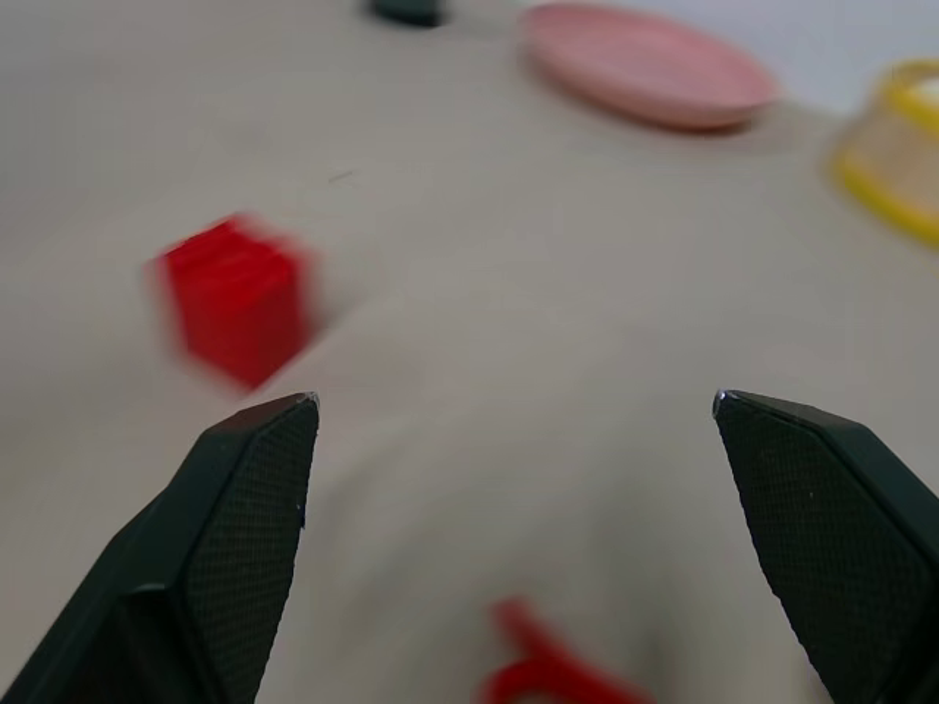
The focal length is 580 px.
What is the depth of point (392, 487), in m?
0.159
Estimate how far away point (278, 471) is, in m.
0.080
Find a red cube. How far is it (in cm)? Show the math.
Pixel: (236, 279)
Endpoints: (208, 230), (279, 366)
Apparent size = √((279 − 208)² + (366 − 230)²) = 153 px
True size ≈ 4.5 cm
Distance from the camera = focal length × true size ÷ apparent size = 580 × 4.5 ÷ 153 = 17.1 cm
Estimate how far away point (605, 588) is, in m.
0.142
